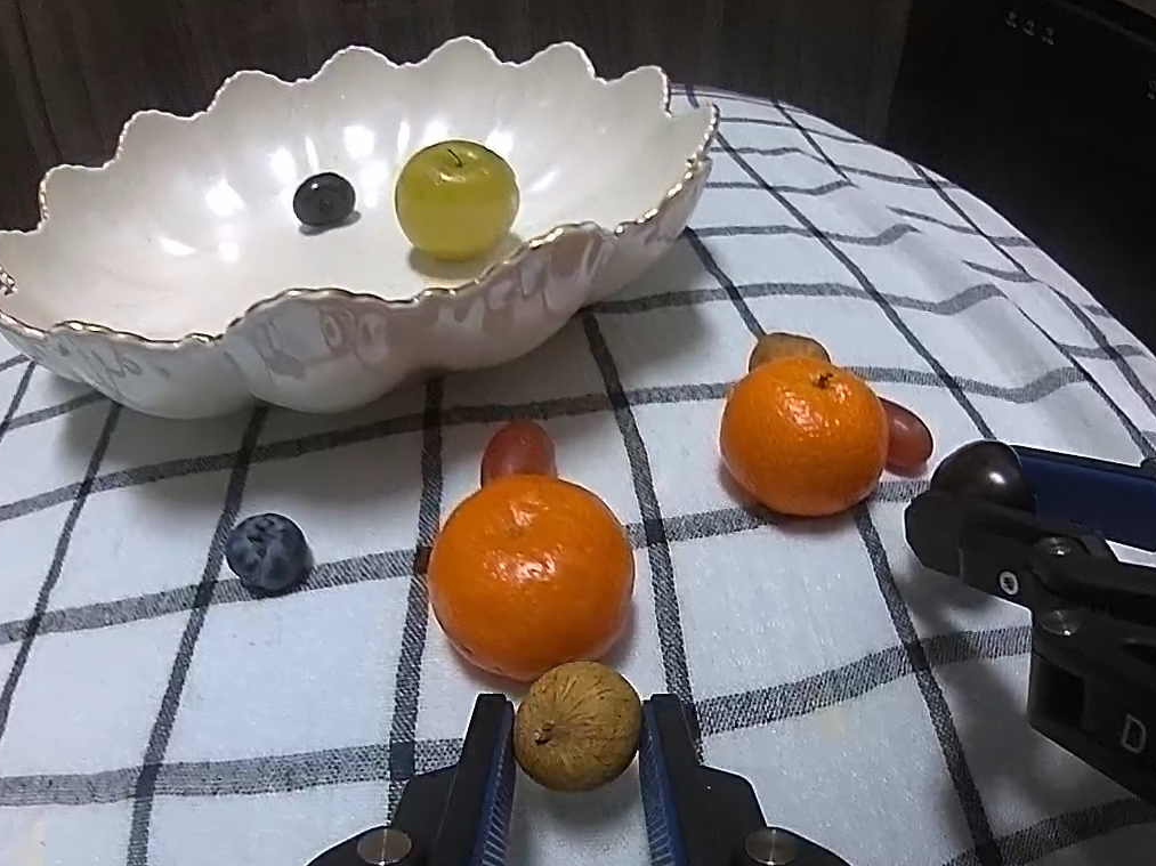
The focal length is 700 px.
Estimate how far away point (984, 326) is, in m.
0.24
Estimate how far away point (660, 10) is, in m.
0.61
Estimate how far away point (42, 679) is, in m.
0.15
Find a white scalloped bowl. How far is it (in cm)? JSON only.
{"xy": [169, 278], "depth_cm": 26.2}
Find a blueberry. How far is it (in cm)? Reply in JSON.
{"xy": [271, 557], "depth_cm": 16.7}
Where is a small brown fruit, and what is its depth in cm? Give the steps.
Position in the image: (581, 711)
Edge pixels: (514, 726), (639, 726)
Size in pixels = 639 - 514 = 125 px
True size ≈ 2.0 cm
Depth = focal length * true size / size in pixels = 700 * 2.0 / 125 = 11.2 cm
